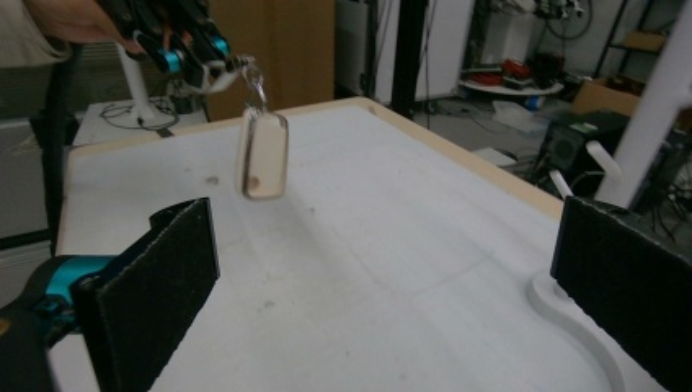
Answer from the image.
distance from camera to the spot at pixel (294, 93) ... 204.8 cm
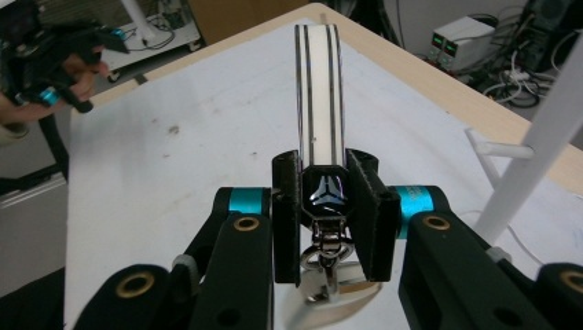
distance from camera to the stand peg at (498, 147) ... 16.0 cm
